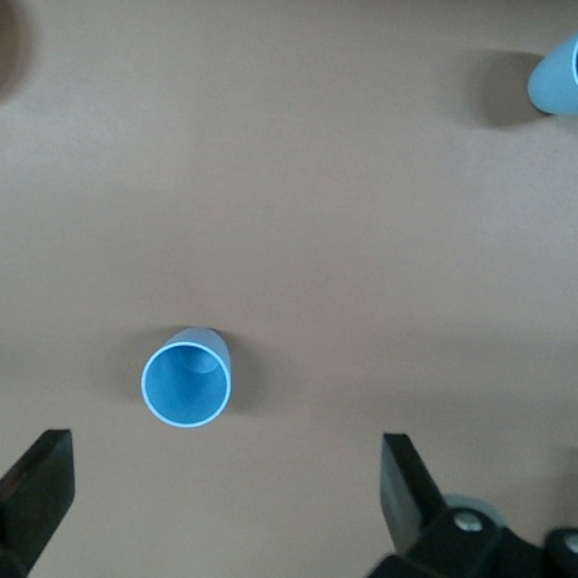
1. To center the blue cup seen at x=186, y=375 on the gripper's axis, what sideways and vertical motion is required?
left 7.0 centimeters, down 11.3 centimeters
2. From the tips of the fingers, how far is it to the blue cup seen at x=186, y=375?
40.6 centimeters
